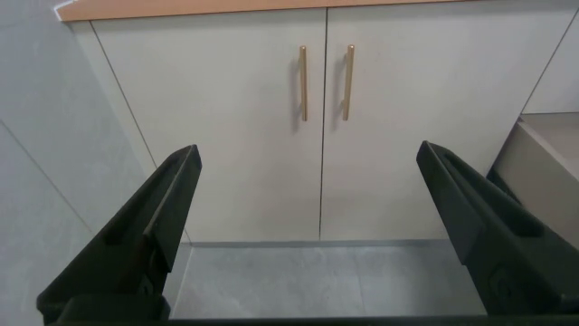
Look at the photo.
<question>Say the depth of the point at (341, 66). Report lengths in millimeters.</question>
<answer>527</answer>
<question>Can you tell how far the point at (5, 215) is from the camera? Report lengths in millimeters.</question>
<answer>389</answer>
<question>Find the distance between the point at (352, 292) and the camera. Report lengths in millimeters.</question>
<answer>878</answer>
